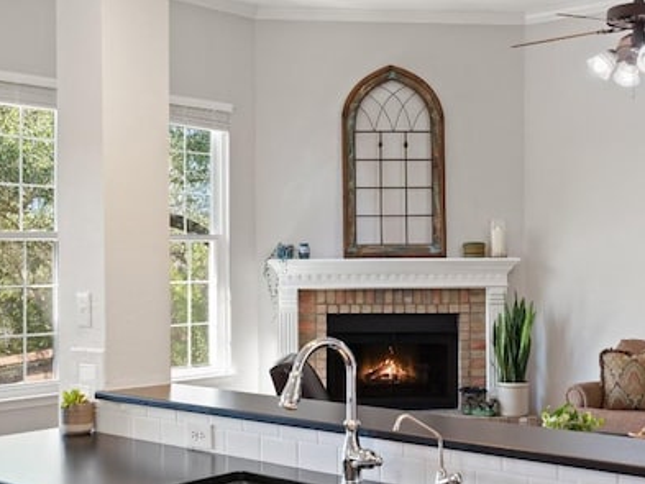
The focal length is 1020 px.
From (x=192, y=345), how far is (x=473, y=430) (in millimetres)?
4825

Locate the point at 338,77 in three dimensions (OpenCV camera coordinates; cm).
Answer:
(12, -122, 757)

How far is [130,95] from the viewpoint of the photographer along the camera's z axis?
3.62 m

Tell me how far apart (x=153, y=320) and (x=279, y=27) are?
4305mm

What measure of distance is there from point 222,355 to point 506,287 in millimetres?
2154

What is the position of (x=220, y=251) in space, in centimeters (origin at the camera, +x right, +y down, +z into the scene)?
(-73, 7, 729)

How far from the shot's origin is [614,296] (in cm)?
725

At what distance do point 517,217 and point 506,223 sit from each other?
0.35ft

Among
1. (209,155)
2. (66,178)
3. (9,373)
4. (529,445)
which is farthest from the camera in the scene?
(209,155)

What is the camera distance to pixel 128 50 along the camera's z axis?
3.63 metres

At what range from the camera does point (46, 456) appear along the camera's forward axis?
3016mm

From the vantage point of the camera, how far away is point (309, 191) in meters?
7.52

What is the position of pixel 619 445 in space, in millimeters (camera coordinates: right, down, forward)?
(681, 467, 2302)

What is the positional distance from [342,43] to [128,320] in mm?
4418

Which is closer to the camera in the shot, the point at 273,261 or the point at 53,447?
the point at 53,447

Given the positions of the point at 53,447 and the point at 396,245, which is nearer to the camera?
the point at 53,447

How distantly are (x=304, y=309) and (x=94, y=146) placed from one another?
4.00 metres

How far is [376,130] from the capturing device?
24.9 ft

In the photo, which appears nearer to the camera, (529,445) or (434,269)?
(529,445)

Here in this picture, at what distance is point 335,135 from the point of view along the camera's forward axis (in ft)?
24.8

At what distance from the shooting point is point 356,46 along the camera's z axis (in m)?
7.60

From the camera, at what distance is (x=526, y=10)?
7643 mm

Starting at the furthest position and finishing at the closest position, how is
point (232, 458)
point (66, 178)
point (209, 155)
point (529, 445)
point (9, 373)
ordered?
point (209, 155)
point (9, 373)
point (66, 178)
point (232, 458)
point (529, 445)
